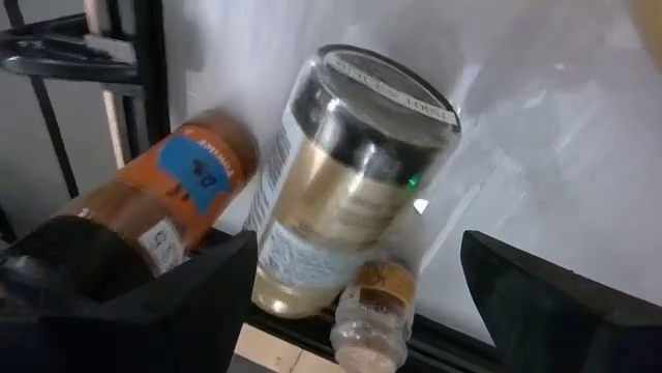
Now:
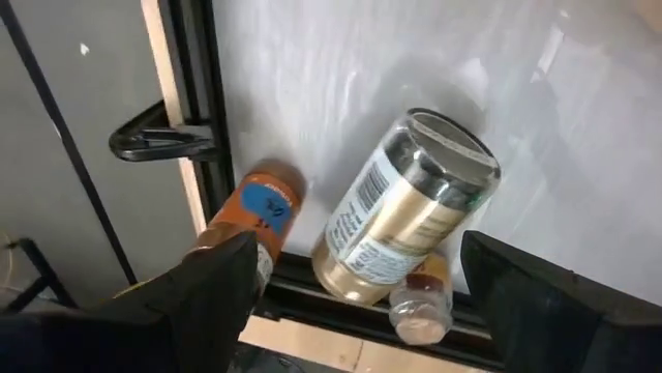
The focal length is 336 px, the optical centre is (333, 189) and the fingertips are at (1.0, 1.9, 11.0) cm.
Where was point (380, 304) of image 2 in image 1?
[325, 312]
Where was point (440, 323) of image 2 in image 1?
[390, 358]
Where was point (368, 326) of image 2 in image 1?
[311, 336]
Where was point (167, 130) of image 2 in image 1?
[75, 41]
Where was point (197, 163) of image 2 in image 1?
[117, 97]
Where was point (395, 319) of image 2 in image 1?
[337, 342]
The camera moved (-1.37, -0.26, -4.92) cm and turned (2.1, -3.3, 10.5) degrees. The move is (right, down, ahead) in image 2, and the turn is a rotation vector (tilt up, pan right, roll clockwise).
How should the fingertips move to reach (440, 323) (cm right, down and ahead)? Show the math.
In image 1: (390, 358)
Lens distortion: small
Without the rotation = (390, 358) rotated by (-2.1, 3.3, -10.5) degrees = (443, 361)
Shift in y = 361 - 323 = 38 px
Pixels from centre = 361 - 189 = 172 px
Depth = (focal length * move down - pixels from centre * move ahead) / shift = (336 * (-0.26) - 172 * (-4.92)) / 38 = (-87.36 - (-846.24)) / 38 = 758.88 / 38 = 20.0 cm
Right of the camera = (x - centre x) * depth / focal length = (440 - 333) * 20.0 / 336 = 6.4 cm
Down from the camera = (y - centre y) * depth / focal length = (323 - 189) * 20.0 / 336 = 8.0 cm
From the fingertips = (right, down, depth) - fingertips = (6.4, 8.0, 20.0) - (1.0, 1.9, 11.0) = (5.4, 6.1, 9.0) cm
Between the fingers? no
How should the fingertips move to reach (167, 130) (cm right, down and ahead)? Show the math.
In image 1: (75, 41)
Lens distortion: small
Without the rotation = (75, 41) rotated by (-2.1, 3.3, -10.5) degrees = (87, 106)
Shift in x = 87 - 167 = -80 px
Pixels from centre = 87 - 333 = -246 px
Depth = (focal length * move right - pixels from centre * move ahead) / shift = (336 * (-1.37) - (-246) * (-4.92)) / (-80) = (-460.32 - 1210.32) / (-80) = -1670.64 / (-80) = 20.9 cm
Right of the camera = (x - centre x) * depth / focal length = (167 - 333) * 20.9 / 336 = -10.3 cm
Down from the camera = (y - centre y) * depth / focal length = (130 - 189) * 20.9 / 336 = -3.7 cm
From the fingertips = (right, down, depth) - fingertips = (-10.3, -3.7, 20.9) - (1.0, 1.9, 11.0) = (-11.3, -5.6, 9.9) cm
Between the fingers? no
